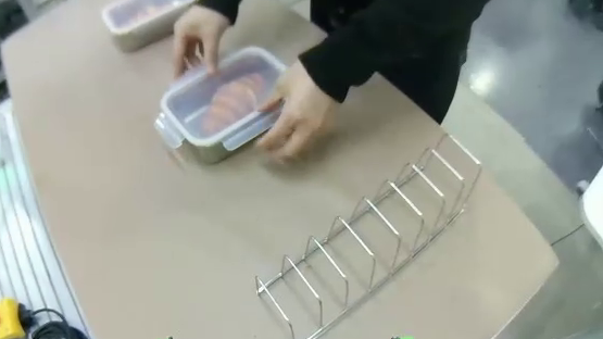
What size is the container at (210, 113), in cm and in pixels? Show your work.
Real size ≈ 22.4 cm
Opposite edges: (165, 142), (283, 65)
Size in the image = √((283 - 165)² + (142 - 65)²) = 141 px
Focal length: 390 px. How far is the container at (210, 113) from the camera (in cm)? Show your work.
Depth = focal length · real size / size in the image = 390 · 22.4 / 141 = 62.0 cm
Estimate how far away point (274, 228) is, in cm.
52.5
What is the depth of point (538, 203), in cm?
141.5
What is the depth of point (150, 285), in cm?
51.0
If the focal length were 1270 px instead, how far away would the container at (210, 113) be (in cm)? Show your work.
Depth = focal length · real size / size in the image = 1270 · 22.4 / 141 = 201.8 cm
